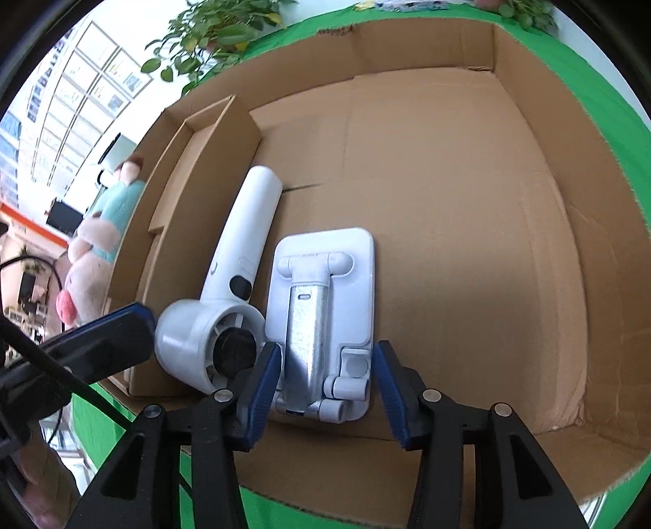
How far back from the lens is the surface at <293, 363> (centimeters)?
Looks like 12 cm.
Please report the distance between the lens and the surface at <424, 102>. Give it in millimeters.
173 mm from the camera.
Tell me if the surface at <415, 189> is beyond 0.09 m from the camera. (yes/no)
Yes.
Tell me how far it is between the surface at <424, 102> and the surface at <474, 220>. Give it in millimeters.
About 134 mm.
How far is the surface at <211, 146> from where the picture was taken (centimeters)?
The depth is 17 cm.
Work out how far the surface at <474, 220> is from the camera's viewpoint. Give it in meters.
That's 0.13 m.
